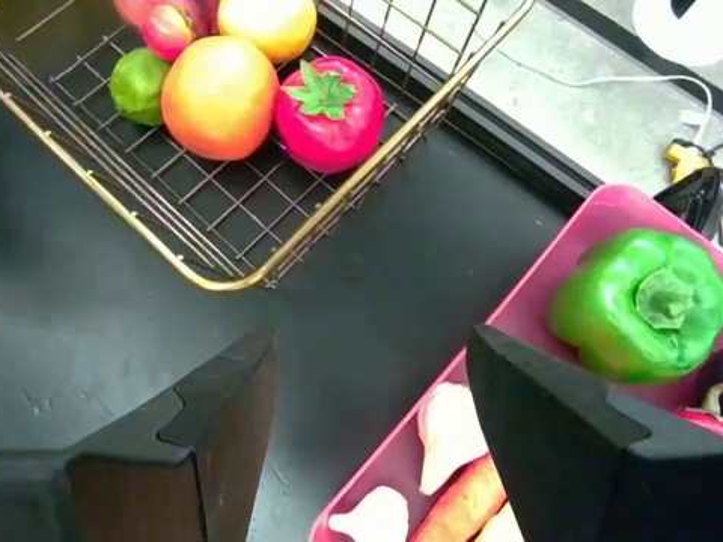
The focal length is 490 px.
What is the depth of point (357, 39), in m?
0.352
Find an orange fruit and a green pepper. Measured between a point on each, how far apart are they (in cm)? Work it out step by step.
Orange fruit: pixel (222, 77), depth ≈ 28.3 cm
Green pepper: pixel (643, 306), depth ≈ 23.7 cm
Gap across the image ≈ 25.2 cm
Depth gap = 28.3 - 23.7 = 4.6 cm
Distance = √(gap across the image² + depth gap²) = √(25.2² + 4.6²) = 25.6 cm
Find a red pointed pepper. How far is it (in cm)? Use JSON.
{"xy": [707, 413], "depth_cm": 24.5}
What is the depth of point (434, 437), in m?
0.264
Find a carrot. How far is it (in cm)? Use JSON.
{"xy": [469, 503], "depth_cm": 25.7}
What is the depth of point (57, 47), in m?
0.370
